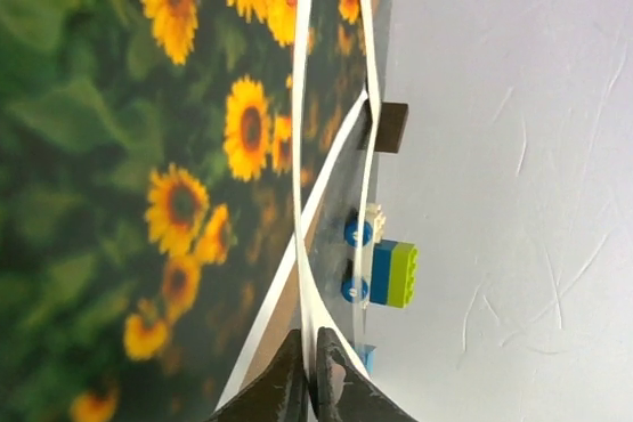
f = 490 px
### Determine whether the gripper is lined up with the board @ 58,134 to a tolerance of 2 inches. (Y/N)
N.

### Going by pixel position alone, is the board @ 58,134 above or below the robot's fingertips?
Above.

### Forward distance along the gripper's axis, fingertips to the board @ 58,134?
Approx. 2.1 inches.

